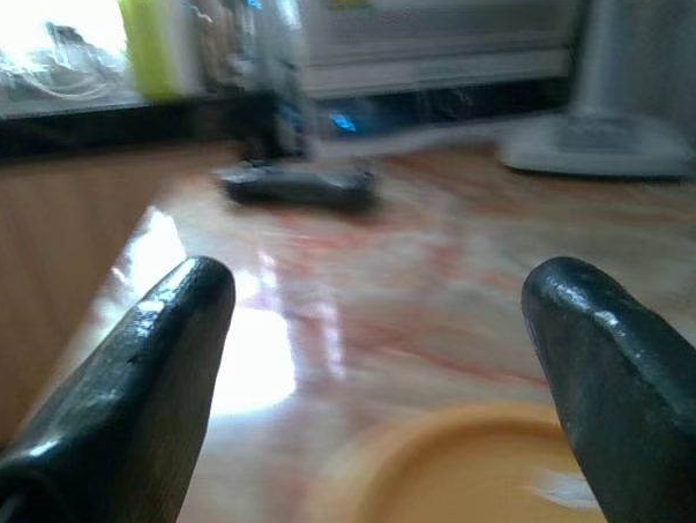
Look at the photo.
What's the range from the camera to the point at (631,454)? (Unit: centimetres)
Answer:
6.6 centimetres
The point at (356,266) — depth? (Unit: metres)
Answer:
0.347 metres
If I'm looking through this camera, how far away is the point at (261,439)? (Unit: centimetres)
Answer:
20.6 centimetres
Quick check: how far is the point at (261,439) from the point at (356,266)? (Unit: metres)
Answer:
0.166 metres
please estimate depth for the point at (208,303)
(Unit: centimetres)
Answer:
8.7 centimetres
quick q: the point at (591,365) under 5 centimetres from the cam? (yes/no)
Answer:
no
